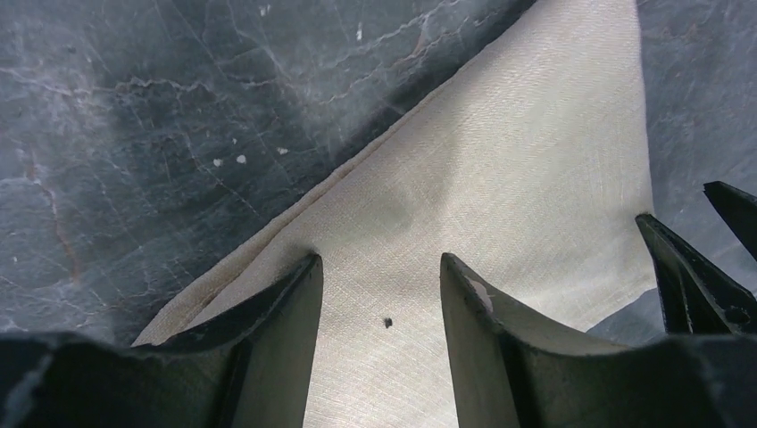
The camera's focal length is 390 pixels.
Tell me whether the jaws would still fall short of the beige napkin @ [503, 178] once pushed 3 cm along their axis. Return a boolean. true
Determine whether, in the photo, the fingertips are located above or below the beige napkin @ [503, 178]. below
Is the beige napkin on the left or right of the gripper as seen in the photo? right
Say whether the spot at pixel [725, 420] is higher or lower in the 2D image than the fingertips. lower
